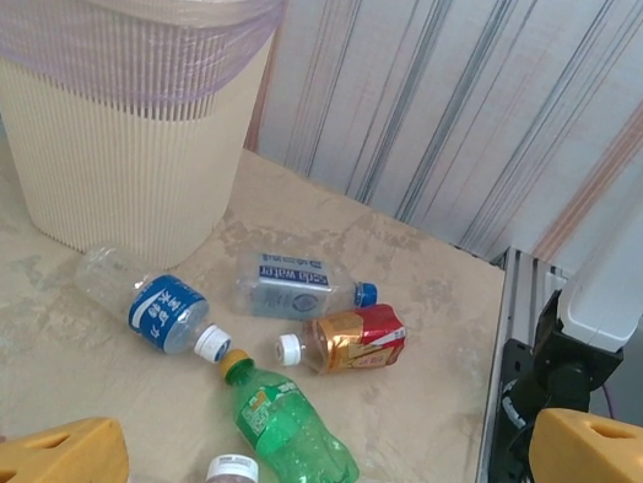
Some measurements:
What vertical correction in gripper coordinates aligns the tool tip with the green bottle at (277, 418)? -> Down: 0.219 metres.
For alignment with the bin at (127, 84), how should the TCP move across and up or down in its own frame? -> Left: 0.156 metres, up: 0.031 metres.
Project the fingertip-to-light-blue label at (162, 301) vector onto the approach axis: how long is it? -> 0.305 metres.
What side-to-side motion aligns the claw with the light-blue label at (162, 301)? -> Left: 0.147 metres.
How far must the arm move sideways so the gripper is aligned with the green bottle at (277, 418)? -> Left: 0.037 metres.
